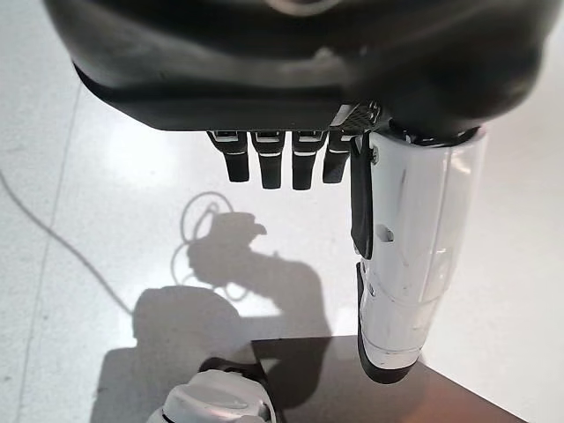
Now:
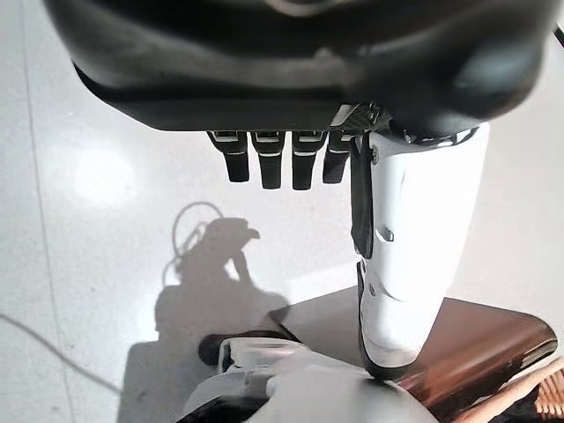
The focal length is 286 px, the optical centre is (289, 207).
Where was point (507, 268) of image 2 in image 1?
[531, 365]
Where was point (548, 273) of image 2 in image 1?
out of view
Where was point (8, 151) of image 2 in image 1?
[50, 106]
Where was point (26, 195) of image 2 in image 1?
[53, 152]
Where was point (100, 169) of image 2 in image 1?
[131, 146]
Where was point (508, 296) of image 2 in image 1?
[526, 398]
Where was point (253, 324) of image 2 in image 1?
[236, 349]
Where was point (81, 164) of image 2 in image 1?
[115, 136]
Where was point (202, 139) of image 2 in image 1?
hidden
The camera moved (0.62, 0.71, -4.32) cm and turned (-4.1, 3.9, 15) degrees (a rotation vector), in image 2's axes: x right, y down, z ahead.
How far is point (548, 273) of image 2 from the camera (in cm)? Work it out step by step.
Same point in image 1: out of view, so can't triangulate
Depth by eye ~ 84.4 cm
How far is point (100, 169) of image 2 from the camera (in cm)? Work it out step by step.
Same point in image 1: (131, 146)
Lens distortion: small
Without the rotation = (131, 146) rotated by (4.1, -3.9, -15) degrees = (88, 170)
Disparity in x = 88 - 100 = -12 px
Pixels from centre = 88 - 289 = -201 px
Depth = (focal length * move right - pixels from centre * move ahead) / disparity = (286 * 0.62 - (-201) * (-4.32)) / (-12) = (177.32 - 868.32) / (-12) = -691 / (-12) = 57.6 cm
